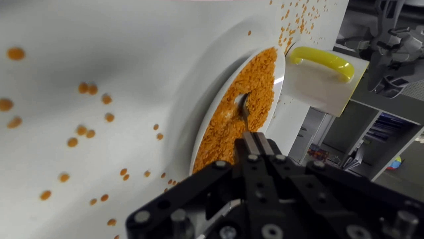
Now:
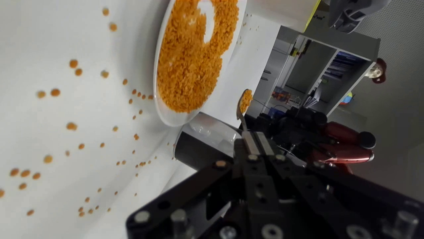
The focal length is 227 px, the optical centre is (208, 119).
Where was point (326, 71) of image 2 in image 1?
[368, 132]
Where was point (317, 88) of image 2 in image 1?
[358, 148]
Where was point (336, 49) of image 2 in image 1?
[379, 110]
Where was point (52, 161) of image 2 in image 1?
out of view
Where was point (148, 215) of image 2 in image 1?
on the gripper
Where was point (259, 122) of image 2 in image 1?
hidden
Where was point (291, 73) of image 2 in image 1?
[329, 131]
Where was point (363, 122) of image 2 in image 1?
[418, 192]
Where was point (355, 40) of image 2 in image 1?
[399, 102]
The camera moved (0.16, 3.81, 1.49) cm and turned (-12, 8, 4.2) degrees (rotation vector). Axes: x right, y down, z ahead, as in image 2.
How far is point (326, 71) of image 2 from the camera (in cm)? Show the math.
Same point in image 1: (368, 132)
Lens distortion: small
Without the rotation = (368, 132) rotated by (12, -8, -4.2) degrees = (325, 75)
Parallax in y = 75 - 71 = 4 px, too small to triangulate
Depth ≈ 255.9 cm
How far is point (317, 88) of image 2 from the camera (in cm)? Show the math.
Same point in image 1: (358, 148)
Lens distortion: small
Without the rotation = (358, 148) rotated by (12, -8, -4.2) degrees = (316, 91)
Parallax in y = 91 - 88 = 3 px, too small to triangulate
Depth ≈ 276.9 cm
